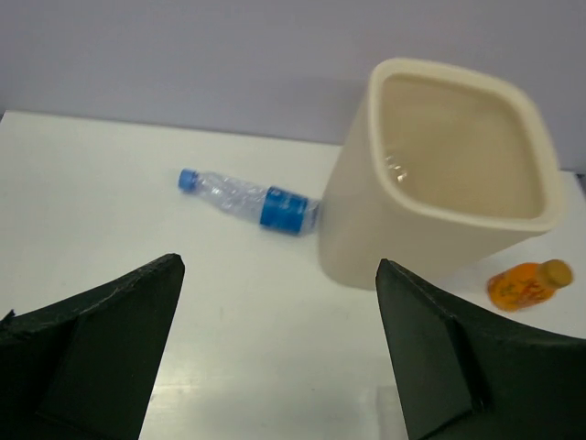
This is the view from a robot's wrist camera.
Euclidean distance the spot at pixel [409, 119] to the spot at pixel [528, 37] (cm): 20.2
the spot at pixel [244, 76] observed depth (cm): 53.2
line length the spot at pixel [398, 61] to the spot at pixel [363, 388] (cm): 41.9
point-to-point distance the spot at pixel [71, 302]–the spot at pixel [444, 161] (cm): 52.1
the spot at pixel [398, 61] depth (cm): 39.8
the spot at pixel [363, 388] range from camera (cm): 49.5
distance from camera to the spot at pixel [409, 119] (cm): 47.6
